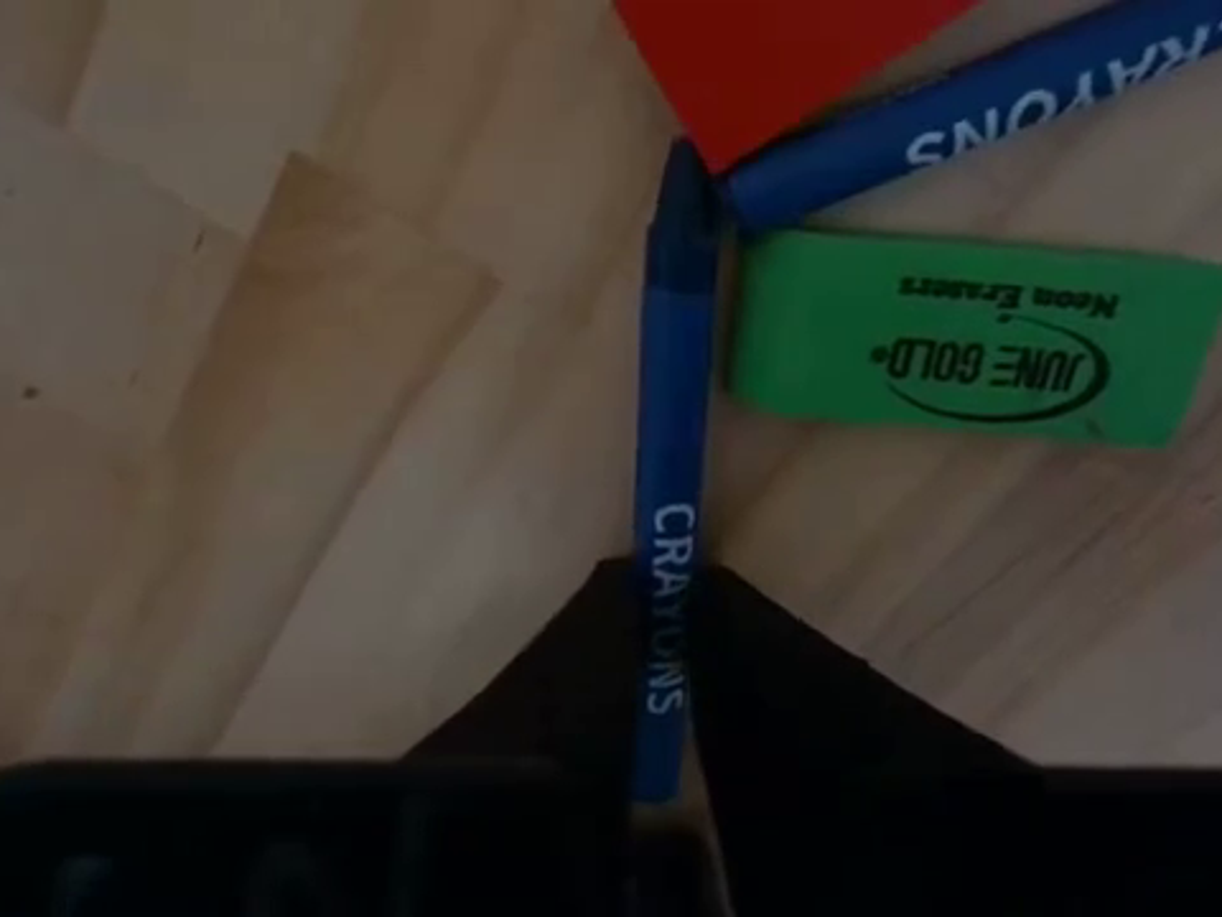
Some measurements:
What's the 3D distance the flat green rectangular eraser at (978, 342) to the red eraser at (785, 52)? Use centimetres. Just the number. 3.5
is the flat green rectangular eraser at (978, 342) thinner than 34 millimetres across yes
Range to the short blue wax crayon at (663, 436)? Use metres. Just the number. 0.090
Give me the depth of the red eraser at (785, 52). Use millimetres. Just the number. 73
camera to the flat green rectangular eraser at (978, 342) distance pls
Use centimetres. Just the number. 8.6
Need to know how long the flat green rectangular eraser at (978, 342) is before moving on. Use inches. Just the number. 1.9
